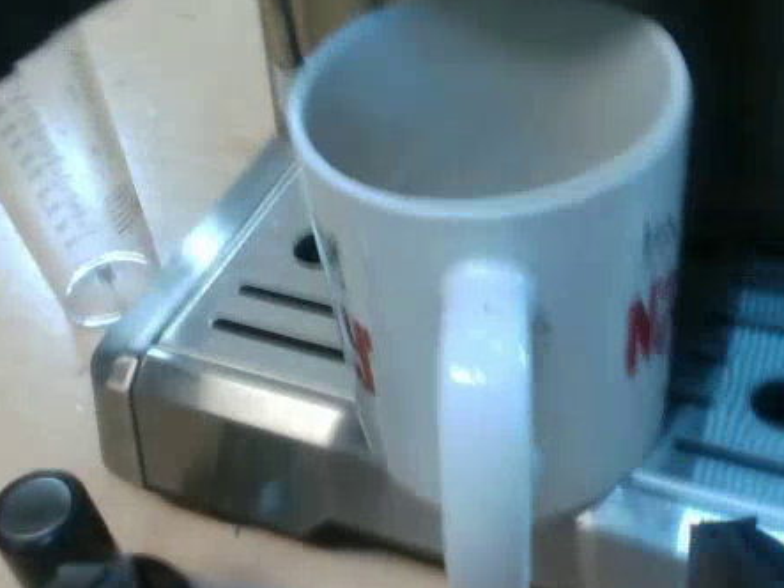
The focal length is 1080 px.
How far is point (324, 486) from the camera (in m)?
0.31
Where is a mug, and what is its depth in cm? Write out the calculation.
Location: (487, 137)
Endpoints: (343, 335), (678, 252)
Span in pixels = √((678 - 343)² + (335 - 252)²) = 345 px
True span ≈ 7.4 cm
Depth = focal length · true span / span in pixels = 1080 · 7.4 / 345 = 23.2 cm
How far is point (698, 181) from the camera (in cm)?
32.9
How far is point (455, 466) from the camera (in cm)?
18.2
